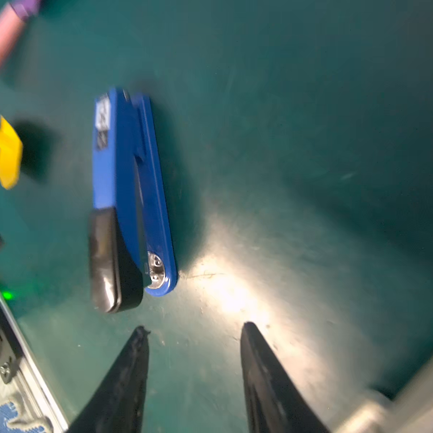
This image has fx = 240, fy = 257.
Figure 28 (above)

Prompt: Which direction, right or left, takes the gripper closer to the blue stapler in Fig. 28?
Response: Left.

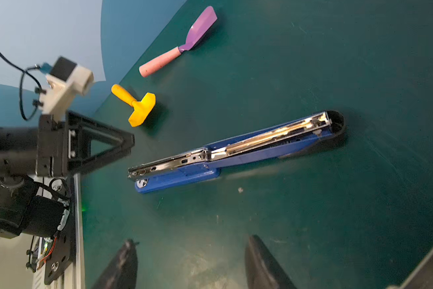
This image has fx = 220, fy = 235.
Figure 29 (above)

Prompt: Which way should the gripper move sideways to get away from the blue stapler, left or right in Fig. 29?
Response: Left.

